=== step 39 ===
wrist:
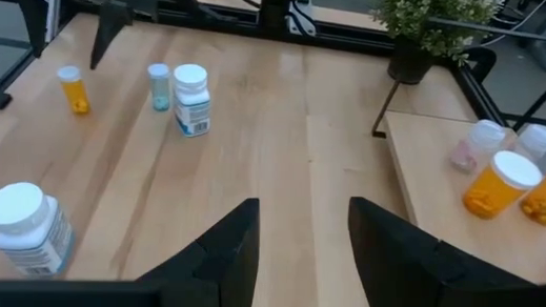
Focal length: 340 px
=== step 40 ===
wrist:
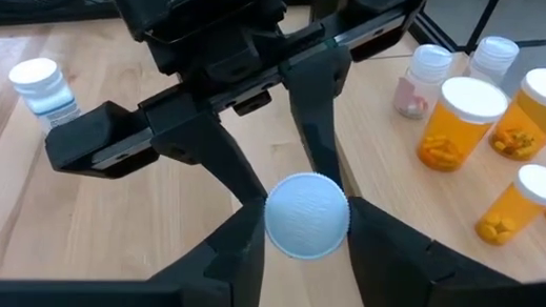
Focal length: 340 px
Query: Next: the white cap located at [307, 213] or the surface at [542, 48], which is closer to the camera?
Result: The white cap located at [307, 213].
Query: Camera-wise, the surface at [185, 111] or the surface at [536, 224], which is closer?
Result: The surface at [185, 111].
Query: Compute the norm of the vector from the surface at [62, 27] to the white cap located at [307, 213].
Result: 22.2in.
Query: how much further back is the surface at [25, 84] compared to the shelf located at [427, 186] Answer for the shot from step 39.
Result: 3.1in.
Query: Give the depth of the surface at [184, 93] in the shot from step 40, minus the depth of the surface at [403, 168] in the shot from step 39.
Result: -10.0in.
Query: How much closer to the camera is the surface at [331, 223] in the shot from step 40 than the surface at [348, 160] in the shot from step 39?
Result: 14.1in.
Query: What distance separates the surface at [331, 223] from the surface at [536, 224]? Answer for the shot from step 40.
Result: 9.2in.
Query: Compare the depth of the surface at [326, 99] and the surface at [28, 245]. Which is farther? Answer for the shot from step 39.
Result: The surface at [326, 99].
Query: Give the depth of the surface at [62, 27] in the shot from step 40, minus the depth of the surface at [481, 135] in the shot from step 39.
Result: 5.0in.
